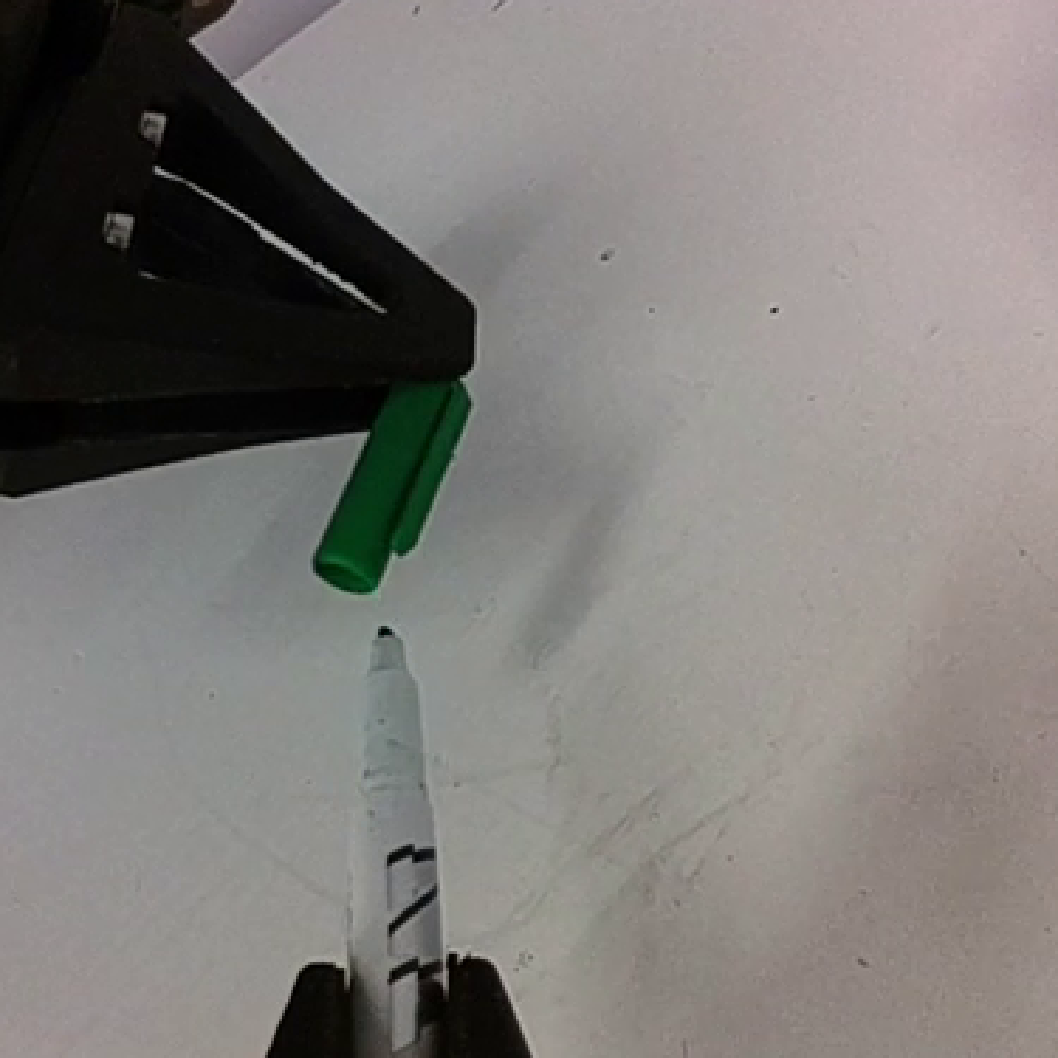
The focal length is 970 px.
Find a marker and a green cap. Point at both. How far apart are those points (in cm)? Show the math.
Marker: pixel (396, 816), depth ≈ 11.0 cm
Green cap: pixel (393, 483), depth ≈ 15.4 cm
Gap in the image plane ≈ 4.0 cm
Depth gap = 15.4 - 11.0 = 4.4 cm
Distance = sqrt(gap in the image plane^2 + depth gap^2) = sqrt(4.0^2 + 4.4^2) = 5.9 cm
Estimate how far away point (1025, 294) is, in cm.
22.5
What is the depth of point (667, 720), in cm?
19.7
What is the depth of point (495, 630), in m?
0.23
